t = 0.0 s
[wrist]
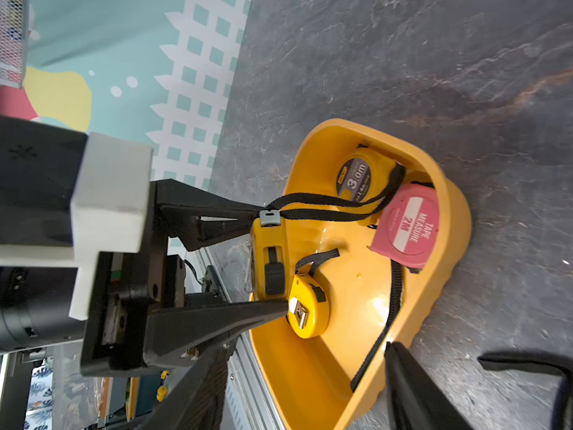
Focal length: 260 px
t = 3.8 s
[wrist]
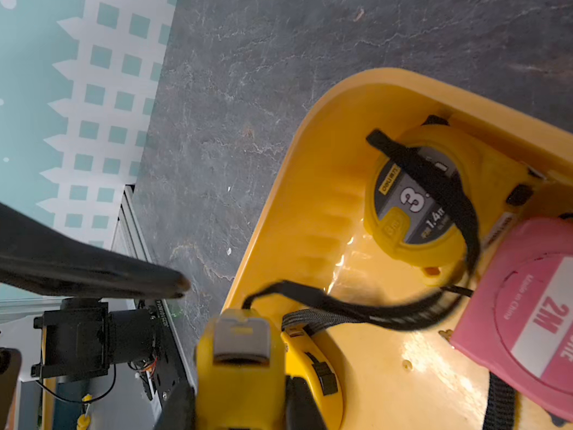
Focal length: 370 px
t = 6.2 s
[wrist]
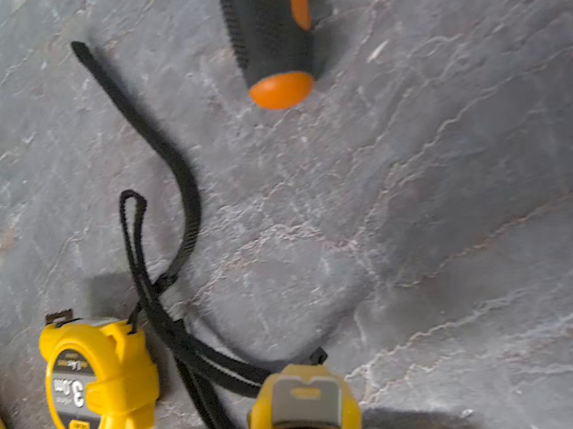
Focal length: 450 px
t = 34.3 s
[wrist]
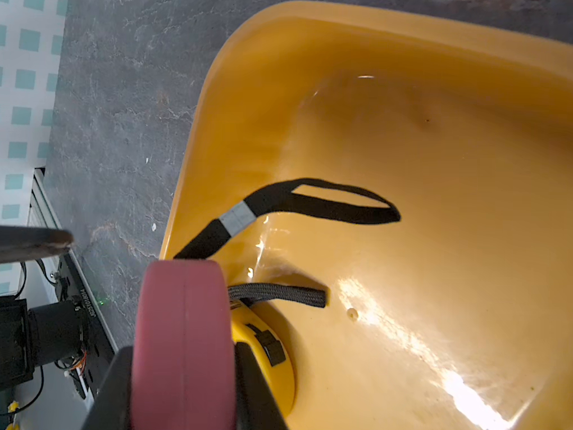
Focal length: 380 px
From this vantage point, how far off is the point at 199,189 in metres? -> approximately 0.199 m
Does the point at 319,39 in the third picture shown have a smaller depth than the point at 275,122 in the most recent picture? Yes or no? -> yes
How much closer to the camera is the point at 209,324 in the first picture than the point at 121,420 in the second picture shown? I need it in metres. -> 0.459 m
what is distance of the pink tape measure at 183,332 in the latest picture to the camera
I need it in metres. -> approximately 0.077 m
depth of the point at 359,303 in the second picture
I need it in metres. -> approximately 0.232 m
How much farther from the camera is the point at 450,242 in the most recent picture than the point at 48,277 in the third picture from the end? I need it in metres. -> 0.082 m
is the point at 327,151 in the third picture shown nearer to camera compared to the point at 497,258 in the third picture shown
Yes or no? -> no
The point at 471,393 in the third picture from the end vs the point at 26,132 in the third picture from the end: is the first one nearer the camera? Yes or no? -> yes
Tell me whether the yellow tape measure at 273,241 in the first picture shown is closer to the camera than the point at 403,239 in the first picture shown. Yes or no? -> yes
